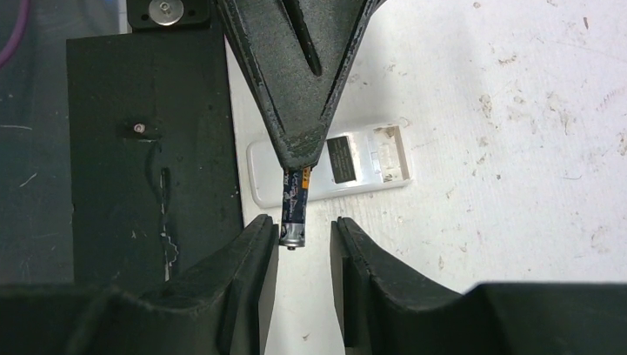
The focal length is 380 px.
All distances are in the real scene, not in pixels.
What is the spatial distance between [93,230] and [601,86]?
46.6 cm

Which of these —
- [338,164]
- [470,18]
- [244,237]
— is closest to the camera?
[244,237]

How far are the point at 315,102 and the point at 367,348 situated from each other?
0.090 metres

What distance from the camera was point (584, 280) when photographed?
318 millimetres

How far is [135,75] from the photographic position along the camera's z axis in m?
0.319

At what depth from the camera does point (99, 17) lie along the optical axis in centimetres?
32.8

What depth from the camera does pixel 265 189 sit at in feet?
0.963

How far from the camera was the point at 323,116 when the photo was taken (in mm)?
139

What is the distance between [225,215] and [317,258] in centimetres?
8.2

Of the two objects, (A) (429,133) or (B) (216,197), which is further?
(A) (429,133)

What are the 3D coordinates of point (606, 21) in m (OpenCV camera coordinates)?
(0.287, -0.153, 0.366)

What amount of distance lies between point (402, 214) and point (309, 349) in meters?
0.131

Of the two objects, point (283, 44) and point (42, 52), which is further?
point (42, 52)

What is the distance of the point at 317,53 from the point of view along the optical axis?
13.7 cm

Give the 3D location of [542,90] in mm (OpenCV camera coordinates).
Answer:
(212, -80, 348)

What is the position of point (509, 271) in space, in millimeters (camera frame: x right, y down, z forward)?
(164, 78, 315)

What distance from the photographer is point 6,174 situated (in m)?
0.297

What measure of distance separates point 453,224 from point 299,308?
0.478 feet

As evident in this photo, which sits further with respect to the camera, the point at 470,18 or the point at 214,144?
the point at 470,18

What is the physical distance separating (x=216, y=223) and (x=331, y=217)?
0.094 m

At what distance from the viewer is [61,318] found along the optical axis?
0.032 m

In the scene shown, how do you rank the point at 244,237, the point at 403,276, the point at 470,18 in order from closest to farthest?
1. the point at 403,276
2. the point at 244,237
3. the point at 470,18

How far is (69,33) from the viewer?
0.323 meters
